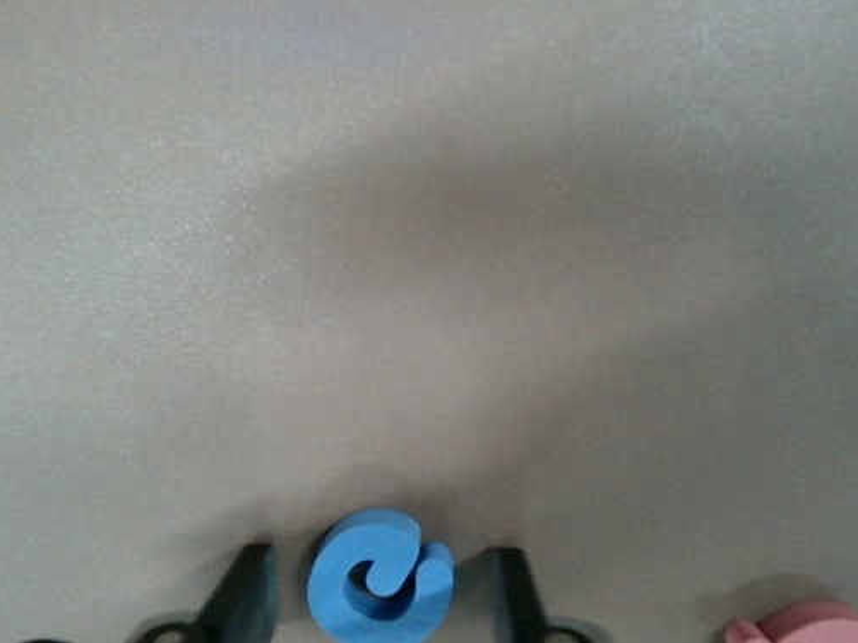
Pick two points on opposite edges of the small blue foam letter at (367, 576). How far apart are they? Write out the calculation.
Real size ≈ 3.2 cm
Endpoints: (319, 552), (445, 615)
Apparent size = √((445 − 319)² + (615 − 552)²) = 141 px
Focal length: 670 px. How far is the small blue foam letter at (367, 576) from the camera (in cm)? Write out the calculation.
Depth = focal length × real size ÷ apparent size = 670 × 3.2 ÷ 141 = 15.2 cm
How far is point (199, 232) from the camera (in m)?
0.140
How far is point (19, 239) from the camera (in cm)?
14.0
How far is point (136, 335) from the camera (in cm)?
14.4
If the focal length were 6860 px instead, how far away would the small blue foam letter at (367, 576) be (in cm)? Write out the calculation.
Depth = focal length × real size ÷ apparent size = 6860 × 3.2 ÷ 141 = 155.7 cm
